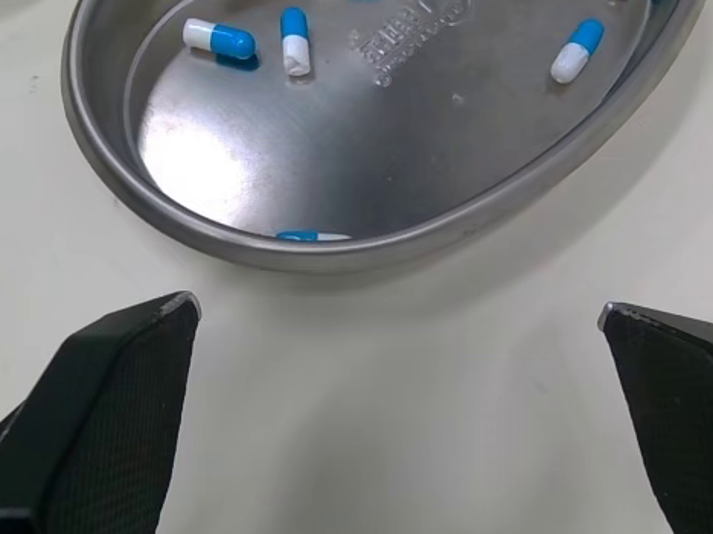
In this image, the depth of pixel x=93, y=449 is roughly 6.2 cm.
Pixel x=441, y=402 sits 13.4 cm from the camera.
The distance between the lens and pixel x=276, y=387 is 13.6 cm.
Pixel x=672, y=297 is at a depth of 14.3 cm.
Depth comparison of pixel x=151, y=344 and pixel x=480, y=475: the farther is pixel x=480, y=475.
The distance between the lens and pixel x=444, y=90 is 16.0 cm.
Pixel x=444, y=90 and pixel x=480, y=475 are 9.8 cm apart.
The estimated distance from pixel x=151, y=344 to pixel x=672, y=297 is 12.2 cm.
